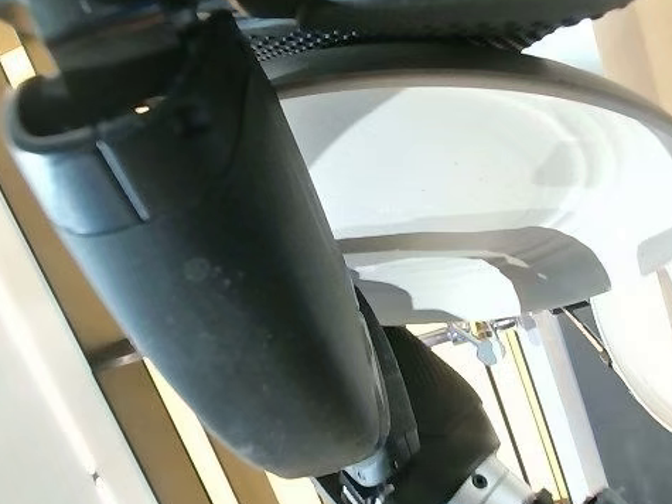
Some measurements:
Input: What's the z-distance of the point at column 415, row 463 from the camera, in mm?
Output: From the lens, the point at column 415, row 463 is about 174 millimeters away.
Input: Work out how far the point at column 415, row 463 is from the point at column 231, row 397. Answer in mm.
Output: From the point at column 415, row 463 to the point at column 231, row 397 it is 128 millimeters.
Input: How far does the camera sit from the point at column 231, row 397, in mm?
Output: Along the camera's viewing axis, the point at column 231, row 397 is 73 millimeters out.
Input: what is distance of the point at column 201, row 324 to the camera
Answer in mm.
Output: Relative to the camera, the point at column 201, row 324 sits at a depth of 63 millimeters.
